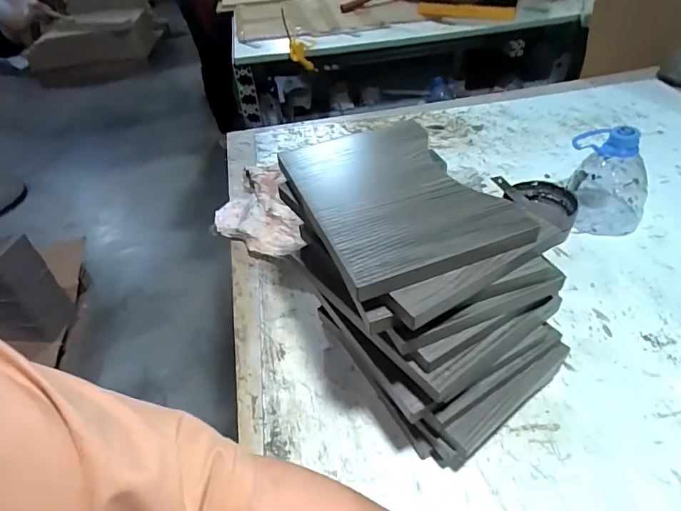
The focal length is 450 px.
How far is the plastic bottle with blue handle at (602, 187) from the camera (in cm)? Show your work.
Opposite edges: (607, 128), (607, 236)
Actual span ≈ 13.7 cm
Span in pixels = 236 − 128 = 108 px
Distance = focal length × actual span ÷ span in pixels = 450 × 13.7 ÷ 108 = 57.1 cm
